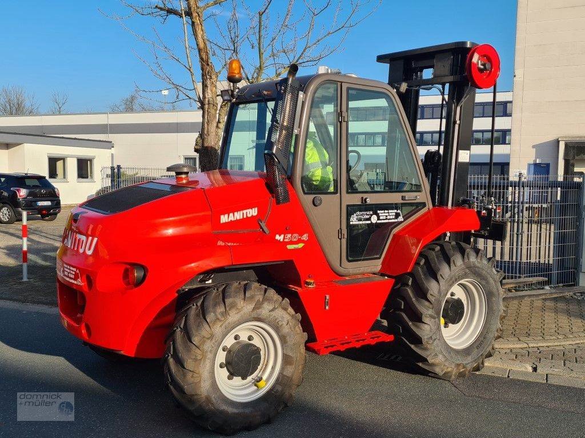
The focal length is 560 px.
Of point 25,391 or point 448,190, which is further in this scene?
point 448,190

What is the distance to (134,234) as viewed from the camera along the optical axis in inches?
151

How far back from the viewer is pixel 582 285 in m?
8.49

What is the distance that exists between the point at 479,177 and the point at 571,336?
2887mm

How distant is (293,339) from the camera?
4.15 m

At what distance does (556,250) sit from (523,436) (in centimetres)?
531

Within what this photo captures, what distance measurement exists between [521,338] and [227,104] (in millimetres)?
5831

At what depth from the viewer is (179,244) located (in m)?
3.88

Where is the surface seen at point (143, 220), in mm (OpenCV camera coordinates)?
(-1024, 14, 3859)

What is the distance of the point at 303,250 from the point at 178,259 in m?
1.01

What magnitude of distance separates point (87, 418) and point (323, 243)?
220 cm

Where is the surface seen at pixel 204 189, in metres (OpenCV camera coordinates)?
(-0.64, -0.22, 4.12)

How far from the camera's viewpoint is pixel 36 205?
65.0ft

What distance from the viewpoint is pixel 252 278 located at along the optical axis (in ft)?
14.9

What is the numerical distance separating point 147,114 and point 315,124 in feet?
132

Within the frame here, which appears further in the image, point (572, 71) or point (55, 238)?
point (572, 71)

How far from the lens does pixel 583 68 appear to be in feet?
108

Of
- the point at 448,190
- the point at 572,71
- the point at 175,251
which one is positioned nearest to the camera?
the point at 175,251

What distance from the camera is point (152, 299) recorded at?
3.86 m

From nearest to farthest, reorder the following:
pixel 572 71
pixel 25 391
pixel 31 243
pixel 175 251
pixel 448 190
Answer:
1. pixel 175 251
2. pixel 25 391
3. pixel 448 190
4. pixel 31 243
5. pixel 572 71

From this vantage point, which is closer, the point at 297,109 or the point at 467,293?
the point at 297,109

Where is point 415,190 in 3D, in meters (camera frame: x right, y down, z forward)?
(1.11, -0.26, 5.10)

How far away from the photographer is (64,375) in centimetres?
509
